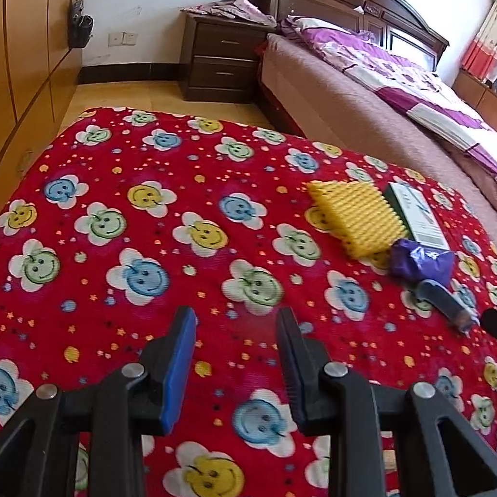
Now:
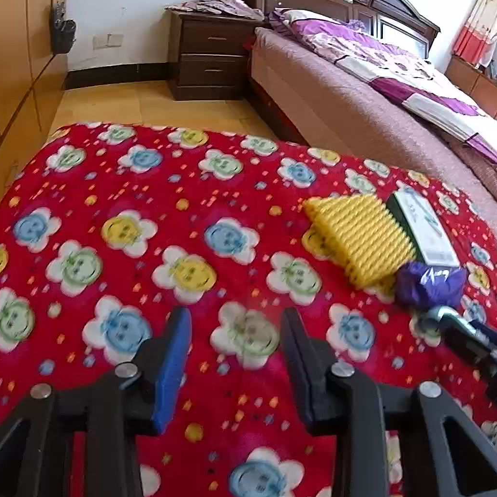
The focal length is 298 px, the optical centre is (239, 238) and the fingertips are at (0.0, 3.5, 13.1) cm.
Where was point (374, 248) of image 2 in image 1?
[369, 226]
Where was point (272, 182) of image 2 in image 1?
[279, 166]
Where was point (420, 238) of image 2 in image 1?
[412, 221]
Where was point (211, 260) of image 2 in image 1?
[223, 226]
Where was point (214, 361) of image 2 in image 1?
[224, 306]
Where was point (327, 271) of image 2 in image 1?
[326, 242]
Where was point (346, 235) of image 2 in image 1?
[344, 213]
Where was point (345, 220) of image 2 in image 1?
[344, 201]
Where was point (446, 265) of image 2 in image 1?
[436, 247]
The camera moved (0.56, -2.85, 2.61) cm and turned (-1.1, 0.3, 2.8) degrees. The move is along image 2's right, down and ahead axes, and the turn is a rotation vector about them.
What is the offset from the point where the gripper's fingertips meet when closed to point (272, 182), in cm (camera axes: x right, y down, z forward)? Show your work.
In image 1: (279, 166)
Lens distortion: small
Corrected for the turn = (279, 166) rotated by (1.1, -0.3, -2.8) degrees = (274, 158)
Shift in y = 158 − 182 = -24 px
Pixels from centre = 158 − 238 = -80 px
Depth = (focal length × move down − pixels from centre × move ahead) ÷ shift = (298 × (-2.85) − (-80) × 2.61) ÷ (-24) = (-849.3 − (-208.8)) ÷ (-24) = -640.5 ÷ (-24) = 26.7 cm
Right of the camera = (x − centre x) × depth ÷ focal length = (272 − 239) × 26.7 ÷ 298 = 3.0 cm
Down from the camera = (y − centre y) × depth ÷ focal length = (182 − 238) × 26.7 ÷ 298 = -5.0 cm
Offset = (right, down, depth) − fingertips = (3.0, -5.0, 26.7) − (0.0, 3.5, 13.1) = (3.0, -8.5, 13.6) cm
Would closing now pinch that exact spot? no
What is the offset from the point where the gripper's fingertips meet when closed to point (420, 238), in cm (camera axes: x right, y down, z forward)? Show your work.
In image 1: (412, 221)
Lens distortion: too large to triangulate
Depth ≈ 22.7 cm
Right of the camera ≈ 15.9 cm
Down from the camera ≈ 0.0 cm
Offset = (right, down, depth) − fingertips = (15.9, 0.0, 22.7) − (0.0, 3.5, 13.1) = (15.9, -3.5, 9.6) cm
Would closing now pinch that exact spot? no
